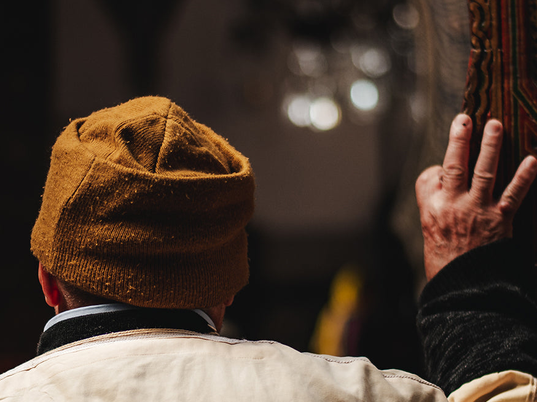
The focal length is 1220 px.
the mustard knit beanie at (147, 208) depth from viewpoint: 113.3 cm.
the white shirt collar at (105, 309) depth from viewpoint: 116.5 cm.
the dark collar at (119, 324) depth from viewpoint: 115.9 cm.
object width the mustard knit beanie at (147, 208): 20.2 cm.
